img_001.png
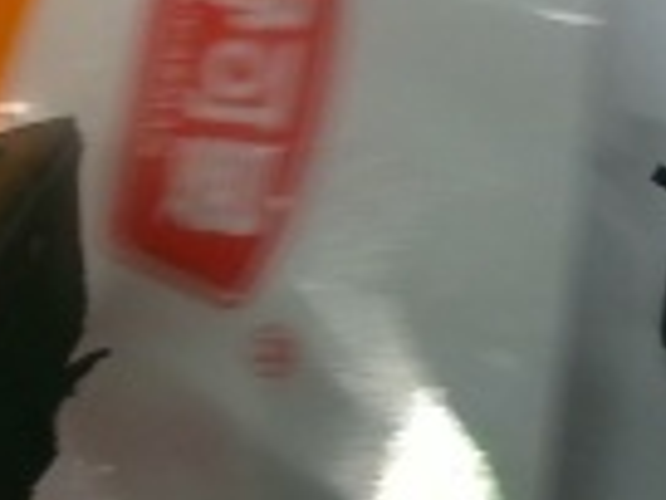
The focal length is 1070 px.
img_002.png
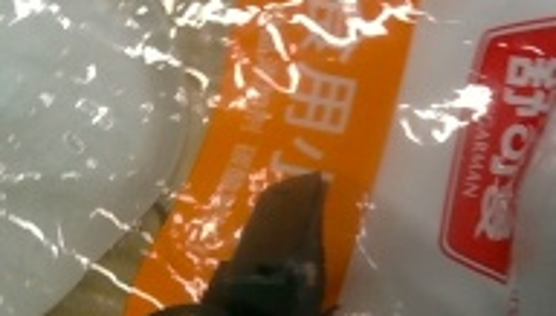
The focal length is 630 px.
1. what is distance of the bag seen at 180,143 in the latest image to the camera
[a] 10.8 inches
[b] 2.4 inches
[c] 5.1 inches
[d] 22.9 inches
[c]
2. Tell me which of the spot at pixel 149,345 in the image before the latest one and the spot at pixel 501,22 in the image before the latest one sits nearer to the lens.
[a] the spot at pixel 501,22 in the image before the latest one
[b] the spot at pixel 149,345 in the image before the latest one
[b]
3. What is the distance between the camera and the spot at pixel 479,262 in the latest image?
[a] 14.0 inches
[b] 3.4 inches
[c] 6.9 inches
[b]
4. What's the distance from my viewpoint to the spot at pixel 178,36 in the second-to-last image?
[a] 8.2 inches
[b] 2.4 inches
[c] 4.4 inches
[c]
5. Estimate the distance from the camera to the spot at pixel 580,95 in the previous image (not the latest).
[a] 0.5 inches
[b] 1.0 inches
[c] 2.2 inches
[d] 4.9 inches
[d]
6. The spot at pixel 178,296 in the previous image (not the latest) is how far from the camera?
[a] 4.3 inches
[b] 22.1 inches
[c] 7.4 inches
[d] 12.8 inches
[a]
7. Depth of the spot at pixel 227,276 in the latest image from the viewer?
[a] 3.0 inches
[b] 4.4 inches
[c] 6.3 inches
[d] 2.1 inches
[a]
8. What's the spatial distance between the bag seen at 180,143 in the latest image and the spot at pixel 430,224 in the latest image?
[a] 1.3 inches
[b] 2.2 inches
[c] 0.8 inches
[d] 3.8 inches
[b]
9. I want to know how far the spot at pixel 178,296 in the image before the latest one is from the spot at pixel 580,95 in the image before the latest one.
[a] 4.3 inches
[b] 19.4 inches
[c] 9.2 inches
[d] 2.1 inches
[d]
